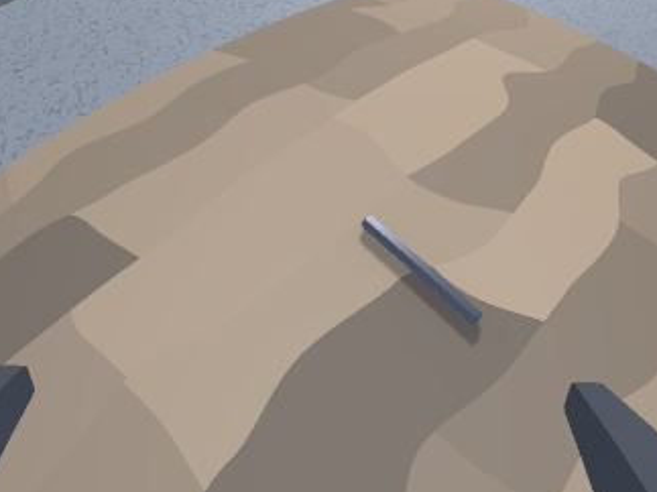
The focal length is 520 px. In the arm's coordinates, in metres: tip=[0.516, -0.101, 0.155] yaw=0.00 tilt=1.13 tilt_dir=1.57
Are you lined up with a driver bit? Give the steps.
Driver bit: pixel (422, 271)
Going straight down, the gripper lands at: (299, 480)
Error right in the image: about 0.037 m
Error up in the image: about 0.072 m
Image right, in the arm's axes = (cos(yaw), sin(yaw)) = (cos(0.00), sin(0.00)) = (1.000, 0.000)
Image up, in the arm's axes = (-sin(yaw), cos(yaw)) = (0.000, 1.000)
Move = error right * image right + error up * image up = 0.037 * (1.000, 0.000) + 0.072 * (0.000, 1.000) = (0.037, 0.072) m
New position = tip + move = (0.516, -0.101) + (0.037, 0.072) = (0.553, -0.029) m
Length of the move = sqrt(0.037^2 + 0.072^2) = 0.081 m
Lined up (within 0.02 m)? 0.081 >= 0.02, so no
